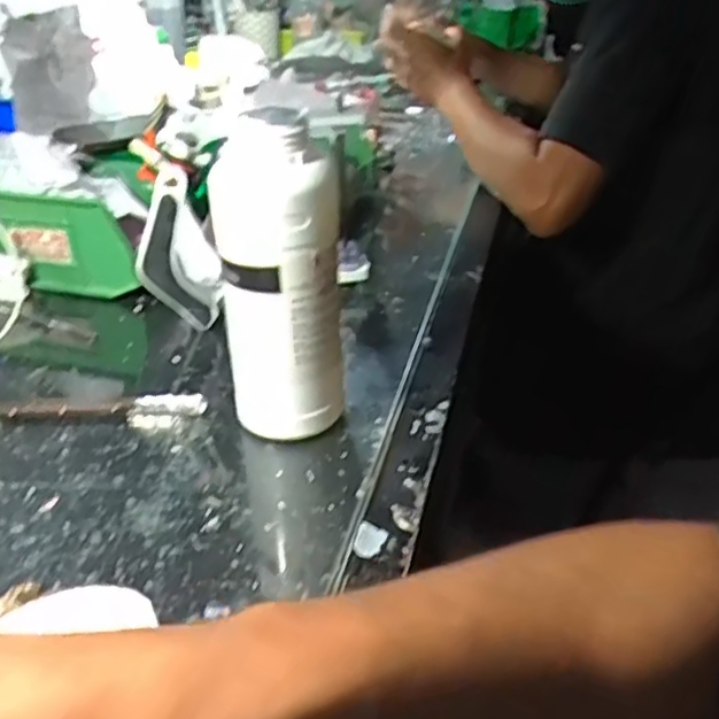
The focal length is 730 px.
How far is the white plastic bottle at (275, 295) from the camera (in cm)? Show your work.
Edges: (265, 107), (296, 441)
Real size: about 19.7 cm
Apparent size = sqrt((296 - 265)^2 + (441 - 107)^2) = 335 px
Distance = focal length * real size / apparent size = 730 * 19.7 / 335 = 42.9 cm
